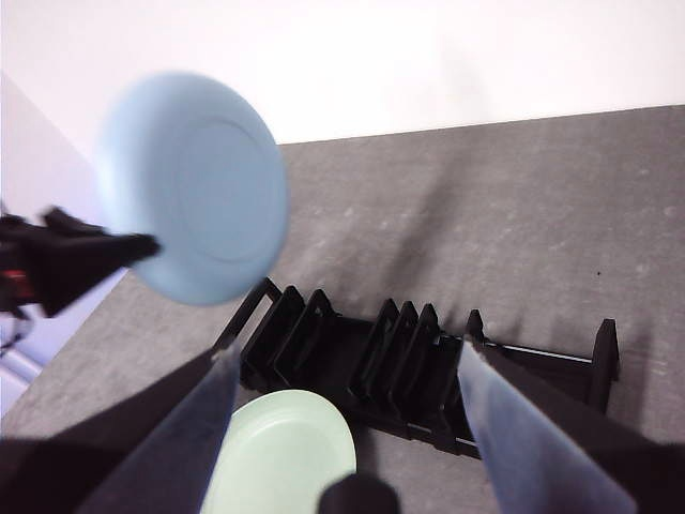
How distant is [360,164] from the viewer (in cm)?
84.9

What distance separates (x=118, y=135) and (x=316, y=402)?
0.325m

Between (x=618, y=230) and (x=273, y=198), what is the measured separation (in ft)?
1.239

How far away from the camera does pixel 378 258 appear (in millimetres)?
668

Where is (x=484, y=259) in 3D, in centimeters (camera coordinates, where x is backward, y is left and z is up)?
(-58.8, -16.2, -0.5)

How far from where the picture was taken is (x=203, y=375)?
10.2 centimetres

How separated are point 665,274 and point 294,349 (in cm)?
39.0

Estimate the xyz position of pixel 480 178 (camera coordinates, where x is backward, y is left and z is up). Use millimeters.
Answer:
(-690, -184, 111)

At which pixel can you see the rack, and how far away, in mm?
(407, 364), 439 mm

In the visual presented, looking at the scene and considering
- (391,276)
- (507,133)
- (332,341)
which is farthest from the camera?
(507,133)

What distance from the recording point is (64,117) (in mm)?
1321

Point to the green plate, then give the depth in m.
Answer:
(284,459), 0.512 m

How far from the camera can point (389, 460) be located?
468 mm

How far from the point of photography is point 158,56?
3.223ft

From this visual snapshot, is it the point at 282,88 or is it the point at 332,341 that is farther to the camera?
the point at 282,88

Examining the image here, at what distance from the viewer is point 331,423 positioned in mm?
501

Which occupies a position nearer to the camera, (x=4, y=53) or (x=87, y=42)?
(x=87, y=42)

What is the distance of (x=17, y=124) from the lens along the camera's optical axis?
1.176 meters

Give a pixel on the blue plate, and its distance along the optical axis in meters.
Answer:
[193, 189], 0.385 meters

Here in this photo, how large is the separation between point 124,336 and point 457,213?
56.3cm
